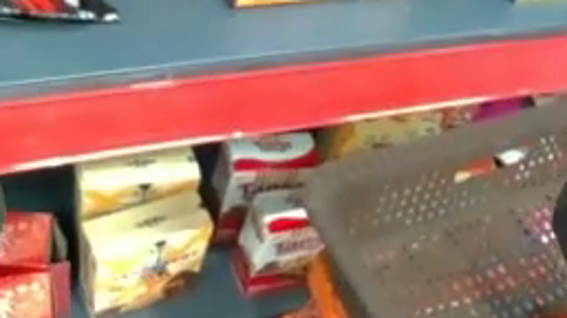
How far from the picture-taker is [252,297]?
30.61 inches

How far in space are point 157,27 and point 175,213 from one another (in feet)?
0.895

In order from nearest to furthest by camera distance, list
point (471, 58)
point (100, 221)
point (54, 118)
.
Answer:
1. point (54, 118)
2. point (471, 58)
3. point (100, 221)

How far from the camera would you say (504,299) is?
522 mm

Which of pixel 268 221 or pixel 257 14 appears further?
pixel 268 221

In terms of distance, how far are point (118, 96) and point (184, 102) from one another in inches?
1.52

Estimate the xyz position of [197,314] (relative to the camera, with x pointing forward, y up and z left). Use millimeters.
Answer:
(749, -164, 93)

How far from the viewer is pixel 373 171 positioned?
18.77 inches

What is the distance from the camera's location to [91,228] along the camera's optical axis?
2.063 ft

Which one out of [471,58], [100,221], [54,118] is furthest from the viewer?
[100,221]

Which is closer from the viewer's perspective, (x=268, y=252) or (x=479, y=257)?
(x=479, y=257)

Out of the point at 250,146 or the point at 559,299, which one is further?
the point at 250,146

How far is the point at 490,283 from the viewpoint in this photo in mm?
527

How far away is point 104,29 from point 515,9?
27.4 cm

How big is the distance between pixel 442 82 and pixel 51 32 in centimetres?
24.6

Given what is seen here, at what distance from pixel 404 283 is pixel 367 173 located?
0.091 meters

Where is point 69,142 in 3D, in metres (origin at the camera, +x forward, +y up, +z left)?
(0.389, 0.009, 0.118)

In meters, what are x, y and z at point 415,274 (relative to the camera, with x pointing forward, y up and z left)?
(0.517, -0.083, -0.092)

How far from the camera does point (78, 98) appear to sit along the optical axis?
1.246 ft

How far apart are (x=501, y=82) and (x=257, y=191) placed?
0.284m

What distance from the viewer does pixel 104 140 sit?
39.8 cm

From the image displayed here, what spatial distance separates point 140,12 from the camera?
422 mm

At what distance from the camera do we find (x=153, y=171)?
0.661 m
